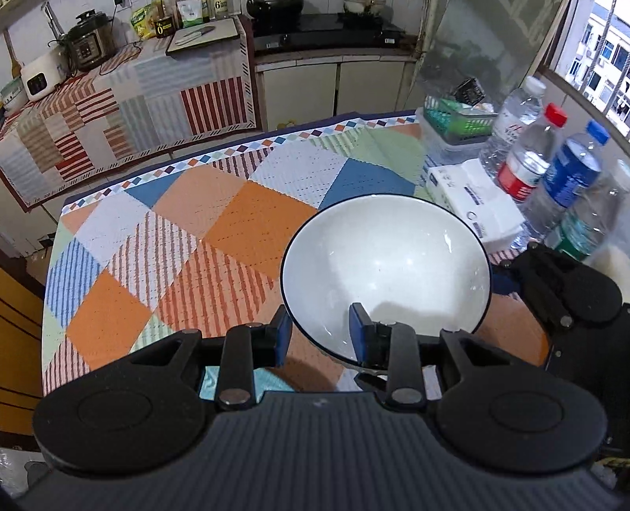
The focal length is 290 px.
Q: camera to the tissue pack seen at (477, 200) distance pls
[cm] No need to be exact. Return JSON.
A: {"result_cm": 35}
Q: Which of these is closer to the viewer: the patchwork tablecloth seen at (177, 244) or pixel (373, 237)? Return JSON.
A: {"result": "pixel (373, 237)"}
Q: Distance of the green basket seen at (460, 117) from the lens (cm)? No need to be exact. Return JSON.
A: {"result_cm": 37}
Q: Between the tissue pack seen at (477, 200) and the green basket seen at (460, 117), what's the distance (cm)? No need to be exact. Return JSON.
A: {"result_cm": 13}
Q: Can you tell how far pixel (219, 308) is from the camera (cm)? No need to be exact. Return JSON.
A: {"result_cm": 33}
Q: In terms of depth, which comes first from the camera: pixel (537, 326) or pixel (89, 238)? Return JSON.
A: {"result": "pixel (537, 326)"}
